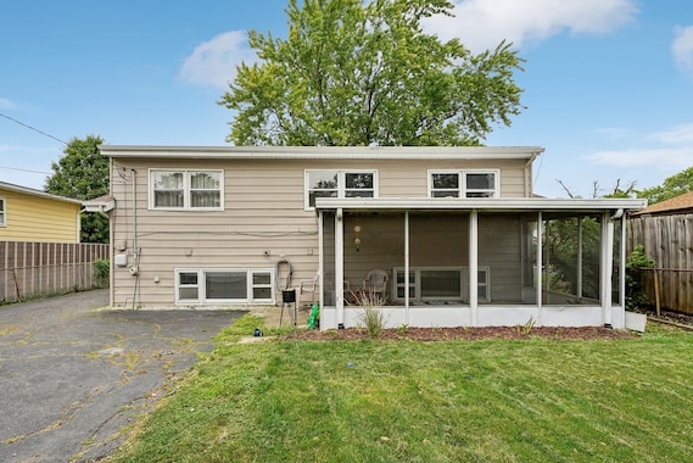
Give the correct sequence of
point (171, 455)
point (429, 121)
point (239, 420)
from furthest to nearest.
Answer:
point (429, 121)
point (239, 420)
point (171, 455)

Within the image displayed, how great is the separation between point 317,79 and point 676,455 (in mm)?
17702

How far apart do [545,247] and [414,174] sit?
10.9ft

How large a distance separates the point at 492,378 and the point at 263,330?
12.5 ft

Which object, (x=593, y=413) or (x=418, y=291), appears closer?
(x=593, y=413)

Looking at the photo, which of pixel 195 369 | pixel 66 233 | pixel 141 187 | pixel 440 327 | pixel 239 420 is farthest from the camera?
pixel 66 233

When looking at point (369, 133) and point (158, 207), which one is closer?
point (158, 207)

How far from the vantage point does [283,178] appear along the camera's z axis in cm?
929

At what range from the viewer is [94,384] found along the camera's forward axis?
4272mm

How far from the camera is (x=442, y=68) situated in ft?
60.7

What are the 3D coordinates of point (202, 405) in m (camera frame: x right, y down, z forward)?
(-1.36, 1.64, 3.62)

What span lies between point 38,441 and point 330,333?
414 centimetres

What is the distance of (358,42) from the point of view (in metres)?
17.2

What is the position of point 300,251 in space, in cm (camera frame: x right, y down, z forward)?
(-114, 48, 931)

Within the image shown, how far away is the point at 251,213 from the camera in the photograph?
927 centimetres

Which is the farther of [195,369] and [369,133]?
[369,133]

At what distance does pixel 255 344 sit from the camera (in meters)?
5.81

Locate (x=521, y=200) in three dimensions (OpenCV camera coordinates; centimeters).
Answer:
(300, -54, 663)

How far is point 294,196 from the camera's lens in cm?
933

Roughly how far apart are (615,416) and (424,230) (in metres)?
4.30

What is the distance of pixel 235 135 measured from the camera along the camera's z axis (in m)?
17.6

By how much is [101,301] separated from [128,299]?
6.73 feet

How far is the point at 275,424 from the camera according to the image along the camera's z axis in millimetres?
3243
